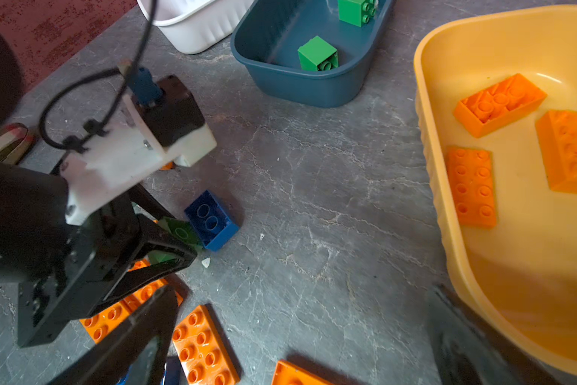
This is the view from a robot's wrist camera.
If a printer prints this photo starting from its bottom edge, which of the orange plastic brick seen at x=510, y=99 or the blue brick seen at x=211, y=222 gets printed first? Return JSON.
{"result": "the blue brick"}

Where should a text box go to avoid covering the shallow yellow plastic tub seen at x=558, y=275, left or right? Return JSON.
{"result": "left"}

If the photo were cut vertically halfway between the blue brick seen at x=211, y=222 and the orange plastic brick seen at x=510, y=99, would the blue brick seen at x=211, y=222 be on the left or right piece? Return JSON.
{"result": "left"}

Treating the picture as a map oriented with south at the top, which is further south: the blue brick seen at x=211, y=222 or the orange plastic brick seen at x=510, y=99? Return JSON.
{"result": "the orange plastic brick"}

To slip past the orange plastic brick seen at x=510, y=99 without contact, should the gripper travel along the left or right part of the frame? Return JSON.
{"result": "left"}

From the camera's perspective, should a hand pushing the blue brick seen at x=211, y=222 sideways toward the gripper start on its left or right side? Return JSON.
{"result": "left"}

